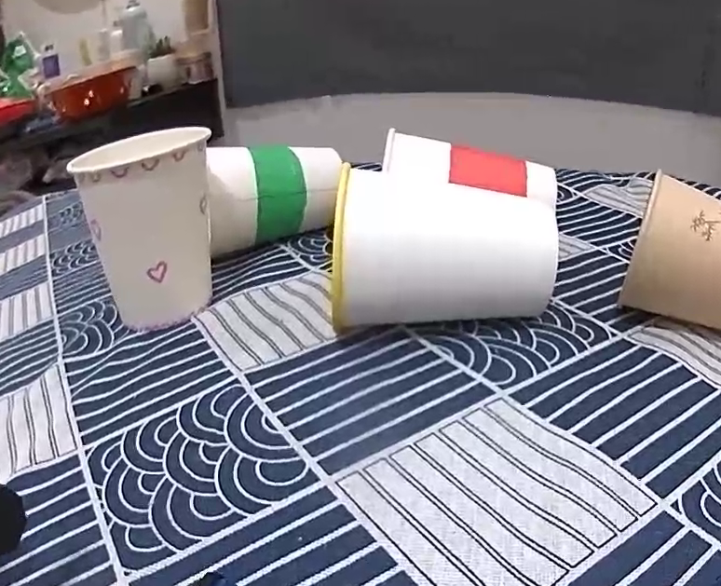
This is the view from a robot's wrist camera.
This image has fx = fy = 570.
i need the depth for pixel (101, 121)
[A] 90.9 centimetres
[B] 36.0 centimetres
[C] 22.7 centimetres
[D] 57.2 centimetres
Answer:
A
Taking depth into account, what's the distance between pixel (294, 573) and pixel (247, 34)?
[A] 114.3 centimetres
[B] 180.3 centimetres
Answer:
A
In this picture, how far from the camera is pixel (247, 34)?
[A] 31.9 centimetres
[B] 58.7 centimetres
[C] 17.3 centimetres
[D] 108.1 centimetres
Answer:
D
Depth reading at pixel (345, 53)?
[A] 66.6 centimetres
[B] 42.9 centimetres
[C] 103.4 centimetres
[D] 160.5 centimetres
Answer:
C
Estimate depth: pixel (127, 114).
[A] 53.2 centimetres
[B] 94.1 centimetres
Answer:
B
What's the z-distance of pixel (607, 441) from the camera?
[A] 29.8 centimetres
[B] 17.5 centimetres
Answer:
B
